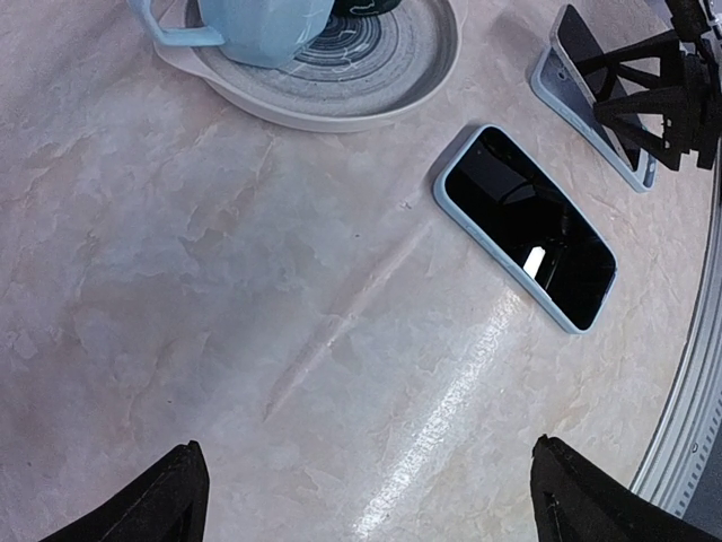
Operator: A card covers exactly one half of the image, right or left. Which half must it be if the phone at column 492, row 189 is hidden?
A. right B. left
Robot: A. right
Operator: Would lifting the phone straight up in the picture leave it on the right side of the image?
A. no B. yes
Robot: B. yes
